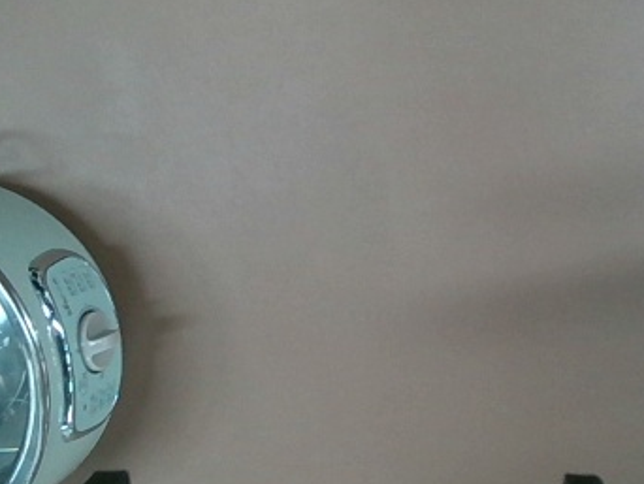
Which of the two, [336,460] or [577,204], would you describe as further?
[336,460]

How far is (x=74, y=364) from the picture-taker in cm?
46.7

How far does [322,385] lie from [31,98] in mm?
308

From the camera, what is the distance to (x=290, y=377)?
0.570 m

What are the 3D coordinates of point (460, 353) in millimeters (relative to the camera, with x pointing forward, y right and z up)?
(555, 107, -85)

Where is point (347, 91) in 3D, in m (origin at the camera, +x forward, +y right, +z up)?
(0.542, 0.020, 0.112)

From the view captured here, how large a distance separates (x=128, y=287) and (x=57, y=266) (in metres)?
0.095

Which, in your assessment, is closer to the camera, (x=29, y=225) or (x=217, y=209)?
(x=29, y=225)

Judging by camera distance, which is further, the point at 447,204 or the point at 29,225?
the point at 447,204

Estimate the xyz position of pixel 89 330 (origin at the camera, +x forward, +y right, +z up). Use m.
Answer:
(0.485, -0.148, -0.057)

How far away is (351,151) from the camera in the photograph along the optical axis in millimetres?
547

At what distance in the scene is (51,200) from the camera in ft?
1.877

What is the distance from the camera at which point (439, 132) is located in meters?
0.539

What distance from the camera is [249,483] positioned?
1.910 ft

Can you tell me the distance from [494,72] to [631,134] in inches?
4.46

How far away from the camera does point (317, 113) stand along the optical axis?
0.546 metres

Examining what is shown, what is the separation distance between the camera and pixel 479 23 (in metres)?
0.528

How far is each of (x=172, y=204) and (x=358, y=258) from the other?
0.481 feet

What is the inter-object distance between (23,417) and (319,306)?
21.3 cm

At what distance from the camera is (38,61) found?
0.561m

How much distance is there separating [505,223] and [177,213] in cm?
24.8
